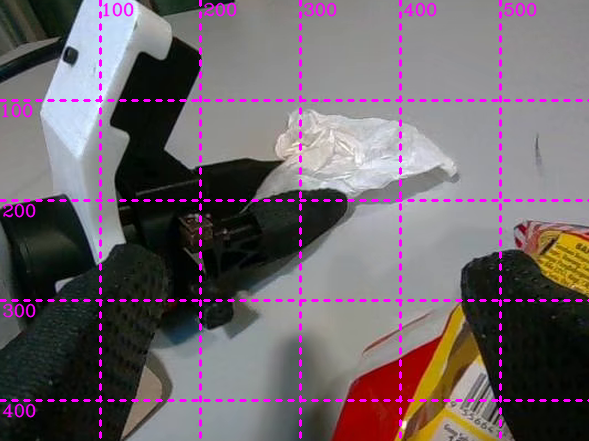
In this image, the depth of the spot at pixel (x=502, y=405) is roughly 8.4 cm.
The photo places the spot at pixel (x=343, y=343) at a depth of 15.6 cm.
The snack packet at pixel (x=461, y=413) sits 10.6 cm from the camera.
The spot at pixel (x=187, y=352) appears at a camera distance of 16.7 cm.
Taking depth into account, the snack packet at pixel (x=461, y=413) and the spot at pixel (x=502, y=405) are 2.5 cm apart.
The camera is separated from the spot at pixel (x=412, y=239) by 18.7 cm.
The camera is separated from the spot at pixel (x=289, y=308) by 17.3 cm.
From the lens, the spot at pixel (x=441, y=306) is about 15.8 cm away.
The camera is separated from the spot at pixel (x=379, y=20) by 42.1 cm.
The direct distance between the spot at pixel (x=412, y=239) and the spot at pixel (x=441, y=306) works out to 3.7 cm.
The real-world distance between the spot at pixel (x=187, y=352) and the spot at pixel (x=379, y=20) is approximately 36.8 cm.
